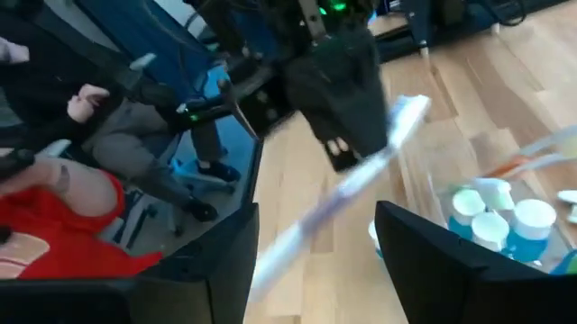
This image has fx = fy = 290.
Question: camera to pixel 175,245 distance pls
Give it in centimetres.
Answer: 162.6 centimeters

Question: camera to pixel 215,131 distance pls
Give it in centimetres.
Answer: 160.4 centimeters

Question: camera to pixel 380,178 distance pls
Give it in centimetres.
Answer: 38.5 centimeters

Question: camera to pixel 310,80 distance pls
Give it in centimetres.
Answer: 17.9 centimeters

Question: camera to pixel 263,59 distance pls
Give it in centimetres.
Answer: 21.5 centimeters

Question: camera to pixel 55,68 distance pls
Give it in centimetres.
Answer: 131.6 centimeters

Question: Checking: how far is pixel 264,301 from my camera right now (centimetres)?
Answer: 34.8 centimeters

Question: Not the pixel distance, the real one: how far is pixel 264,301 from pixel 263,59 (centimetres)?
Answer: 27.8 centimeters

